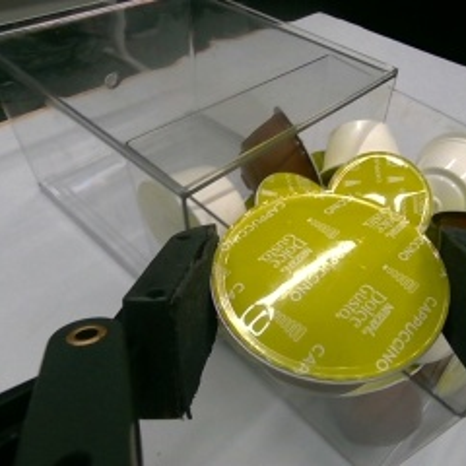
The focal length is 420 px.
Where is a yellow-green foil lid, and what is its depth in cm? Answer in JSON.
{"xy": [329, 280], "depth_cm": 9.4}
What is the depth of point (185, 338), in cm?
7.7
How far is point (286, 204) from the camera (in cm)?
11.6
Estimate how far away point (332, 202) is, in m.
0.117
